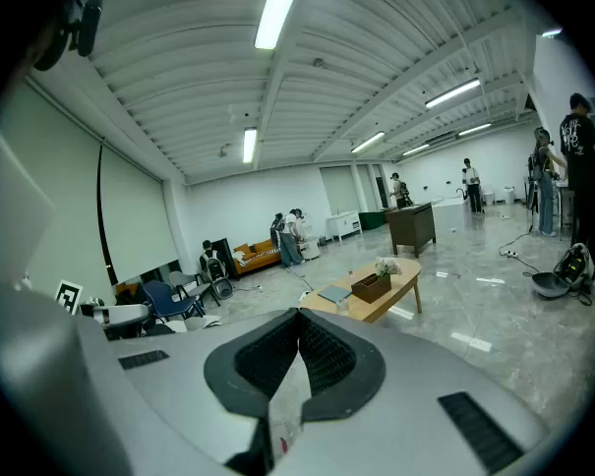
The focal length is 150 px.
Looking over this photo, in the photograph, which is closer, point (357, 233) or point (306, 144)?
point (306, 144)

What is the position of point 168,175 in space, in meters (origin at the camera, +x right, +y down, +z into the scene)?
(-2.730, -1.305, 2.417)

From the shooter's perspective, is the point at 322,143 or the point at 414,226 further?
the point at 322,143

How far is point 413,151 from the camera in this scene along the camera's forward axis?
4430 millimetres

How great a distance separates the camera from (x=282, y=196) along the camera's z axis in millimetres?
4475

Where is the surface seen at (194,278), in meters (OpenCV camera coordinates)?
(-1.731, 0.690, 2.164)

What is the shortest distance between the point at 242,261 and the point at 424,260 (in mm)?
3708

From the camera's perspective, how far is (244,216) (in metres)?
4.089

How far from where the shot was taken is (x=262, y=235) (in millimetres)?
4270

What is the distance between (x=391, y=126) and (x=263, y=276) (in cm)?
527.7

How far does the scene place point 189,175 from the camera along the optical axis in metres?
3.355

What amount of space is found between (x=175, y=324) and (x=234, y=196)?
3.510 meters

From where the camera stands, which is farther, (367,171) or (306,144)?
(367,171)

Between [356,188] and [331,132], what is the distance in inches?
105.79

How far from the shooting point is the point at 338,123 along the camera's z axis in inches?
111.48

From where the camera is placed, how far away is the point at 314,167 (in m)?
4.875

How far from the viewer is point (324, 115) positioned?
8.105 feet

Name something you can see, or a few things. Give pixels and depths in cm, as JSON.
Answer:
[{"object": "table", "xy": [407, 270], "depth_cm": 97.2}]
